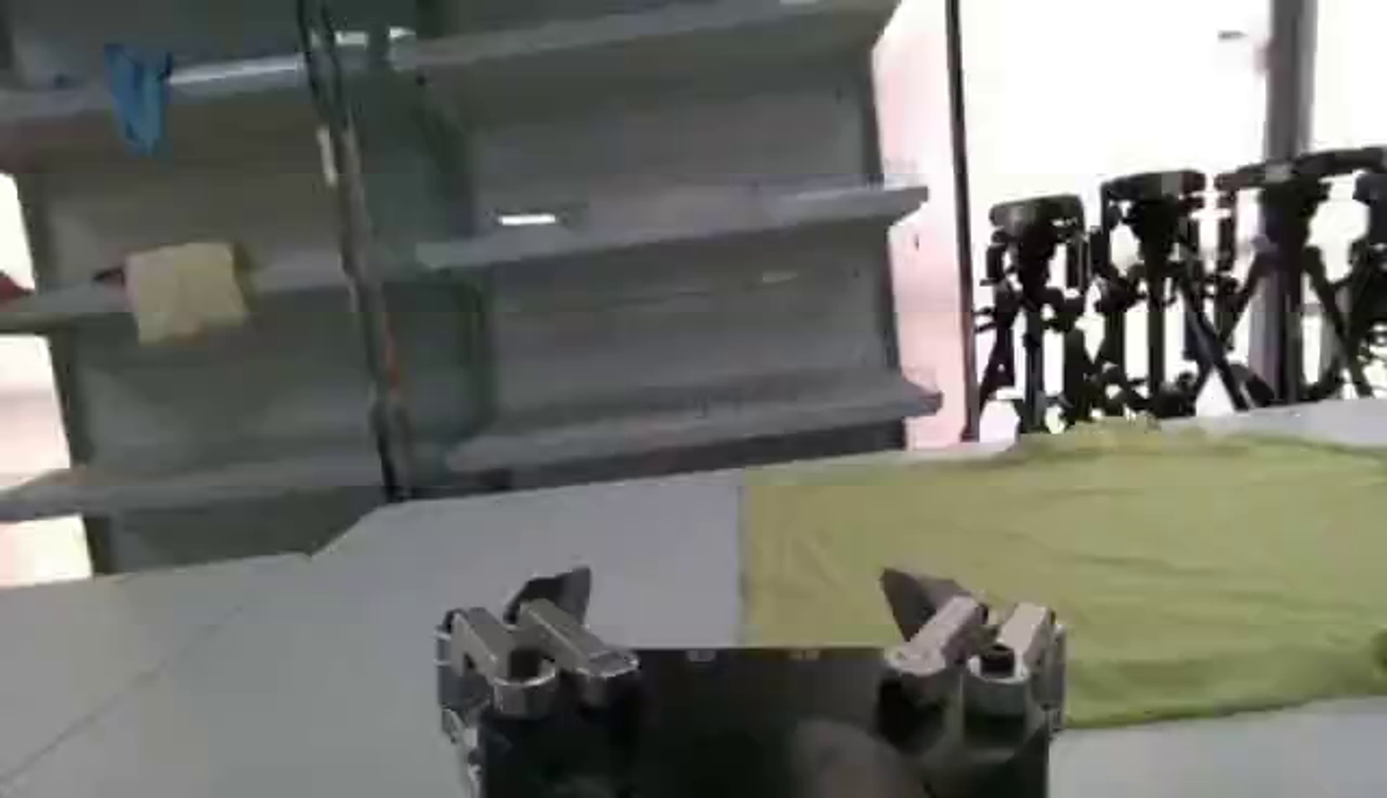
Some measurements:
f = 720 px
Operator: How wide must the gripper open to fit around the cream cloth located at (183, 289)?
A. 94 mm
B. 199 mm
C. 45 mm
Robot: B.
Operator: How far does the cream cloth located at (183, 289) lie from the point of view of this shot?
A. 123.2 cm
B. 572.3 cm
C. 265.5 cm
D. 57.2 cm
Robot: A.
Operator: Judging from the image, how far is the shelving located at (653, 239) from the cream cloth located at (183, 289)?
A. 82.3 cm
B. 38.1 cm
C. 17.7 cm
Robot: A.
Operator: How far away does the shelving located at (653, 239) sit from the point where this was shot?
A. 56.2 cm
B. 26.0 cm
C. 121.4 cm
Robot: C.
